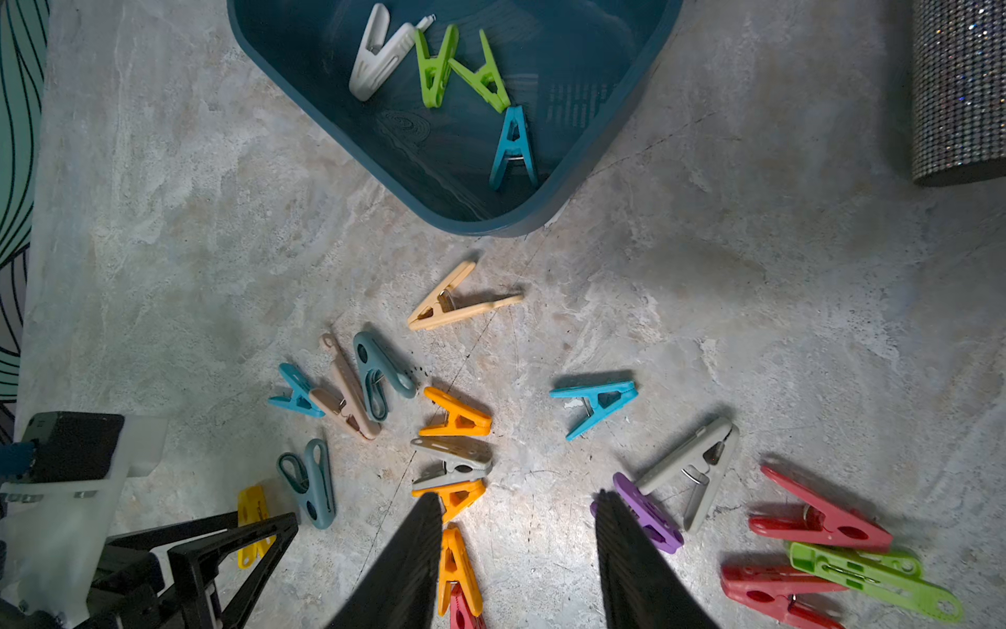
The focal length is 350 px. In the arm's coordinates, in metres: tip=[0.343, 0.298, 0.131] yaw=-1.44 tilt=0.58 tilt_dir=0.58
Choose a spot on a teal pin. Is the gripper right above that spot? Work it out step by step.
Teal pin: pixel (514, 146)
Spot straight below the gripper: (565, 413)
Gap right in the image ≈ -0.030 m
Gap up in the image ≈ 0.151 m
Image right, in the arm's axes = (cos(yaw), sin(yaw)) = (cos(-1.44), sin(-1.44)) = (0.130, -0.991)
Image up, in the arm's axes = (-sin(yaw), cos(yaw)) = (0.991, 0.130)
Move = gap right × image right + gap up × image up = -0.030 × (0.130, -0.991) + 0.151 × (0.991, 0.130) = (0.146, 0.049) m
Target = tip + move = (0.343, 0.298) + (0.146, 0.049) = (0.489, 0.347) m
Length of the move = √(0.146² + 0.049²) = 0.154 m
Lined up (within 0.02 m)? 0.154 ≥ 0.02, so no
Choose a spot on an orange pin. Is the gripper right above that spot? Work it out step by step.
Orange pin: pixel (457, 566)
Spot straight below the gripper: (565, 413)
Gap right in the image ≈ -0.070 m
Gap up in the image ≈ -0.096 m
Image right, in the arm's axes = (cos(yaw), sin(yaw)) = (cos(-1.44), sin(-1.44)) = (0.130, -0.991)
Image up, in the arm's axes = (-sin(yaw), cos(yaw)) = (0.991, 0.130)
Move = gap right × image right + gap up × image up = -0.070 × (0.130, -0.991) + (-0.096) × (0.991, 0.130) = (-0.104, 0.057) m
Target = tip + move = (0.343, 0.298) + (-0.104, 0.057) = (0.239, 0.355) m
Length of the move = √((-0.104)² + 0.057²) = 0.119 m
Lined up (within 0.02 m)? 0.119 ≥ 0.02, so no
